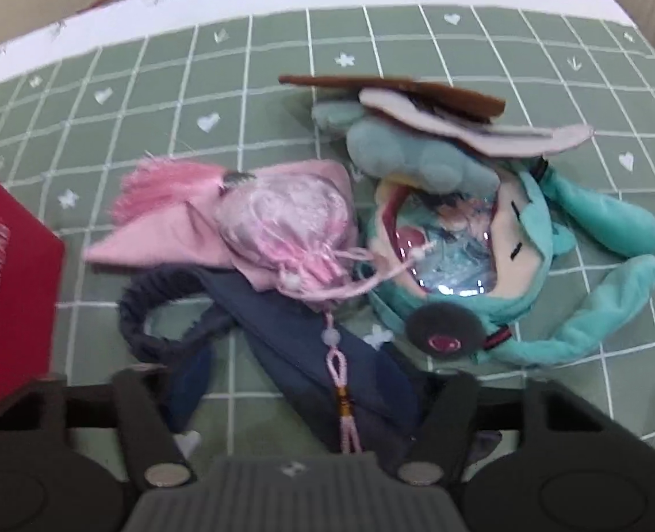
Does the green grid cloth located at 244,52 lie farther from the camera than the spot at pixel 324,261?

Yes

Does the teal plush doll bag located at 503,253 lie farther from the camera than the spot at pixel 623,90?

No

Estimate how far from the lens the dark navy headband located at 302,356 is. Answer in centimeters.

About 18.4 cm

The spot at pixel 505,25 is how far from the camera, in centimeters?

About 29.6 cm

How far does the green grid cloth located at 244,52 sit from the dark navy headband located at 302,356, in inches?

About 9.2 in

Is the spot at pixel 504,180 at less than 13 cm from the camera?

No

